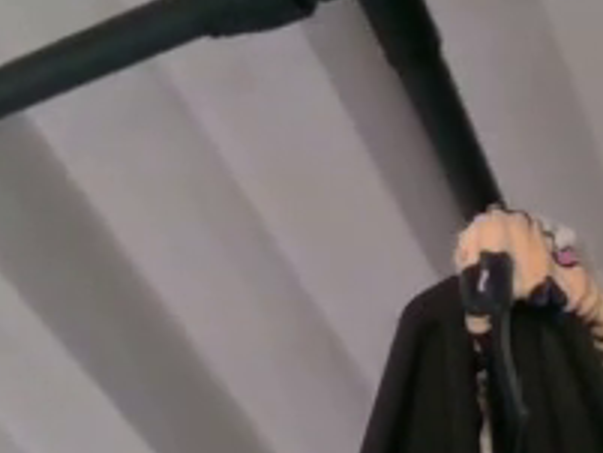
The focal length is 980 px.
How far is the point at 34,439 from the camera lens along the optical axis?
3.591 feet

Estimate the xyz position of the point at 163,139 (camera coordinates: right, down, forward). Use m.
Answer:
(-0.115, -0.072, 0.864)

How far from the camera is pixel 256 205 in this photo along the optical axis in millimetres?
898

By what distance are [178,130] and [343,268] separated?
0.671 ft

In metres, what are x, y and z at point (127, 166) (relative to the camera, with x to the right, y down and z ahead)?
(-0.150, -0.050, 0.886)

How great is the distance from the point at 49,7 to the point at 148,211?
20.4 cm

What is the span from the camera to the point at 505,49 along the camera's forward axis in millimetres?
754

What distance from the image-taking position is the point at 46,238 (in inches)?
37.49

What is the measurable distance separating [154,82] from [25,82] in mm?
408

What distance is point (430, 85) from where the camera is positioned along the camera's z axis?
1.296 feet

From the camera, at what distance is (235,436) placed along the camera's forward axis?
112.8cm

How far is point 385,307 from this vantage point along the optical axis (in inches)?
37.74

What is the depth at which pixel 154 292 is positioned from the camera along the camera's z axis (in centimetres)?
98.2

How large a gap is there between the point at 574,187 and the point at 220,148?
0.31 m

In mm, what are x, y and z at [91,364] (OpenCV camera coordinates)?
(-215, 146, 1026)

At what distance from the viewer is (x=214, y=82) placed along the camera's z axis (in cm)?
82.2
